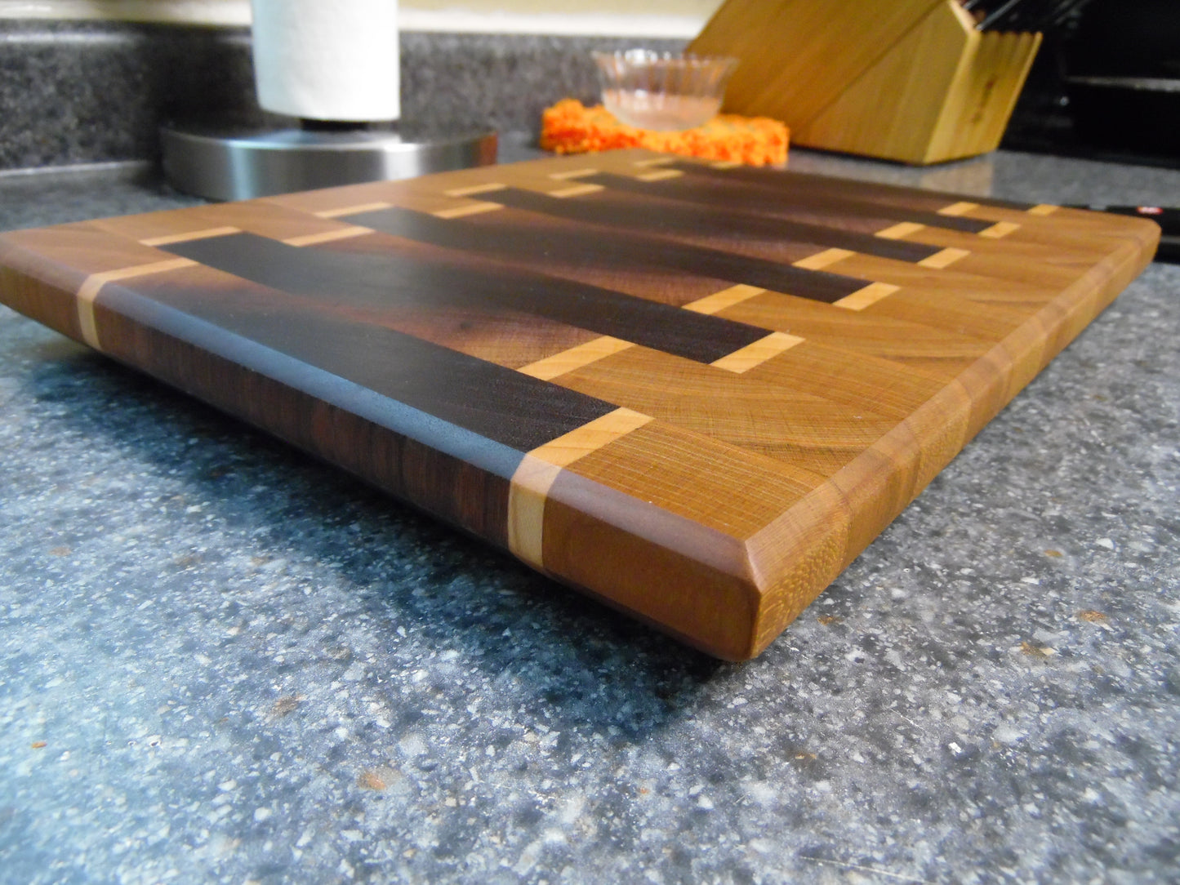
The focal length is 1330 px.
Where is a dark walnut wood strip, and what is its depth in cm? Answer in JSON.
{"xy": [464, 291], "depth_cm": 42.6}
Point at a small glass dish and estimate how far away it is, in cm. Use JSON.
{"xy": [662, 87], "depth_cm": 79.4}
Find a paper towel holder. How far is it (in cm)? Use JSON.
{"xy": [309, 156], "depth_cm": 60.7}
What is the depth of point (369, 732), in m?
0.324
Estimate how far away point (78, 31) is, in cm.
63.4
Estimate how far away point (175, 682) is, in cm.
33.2
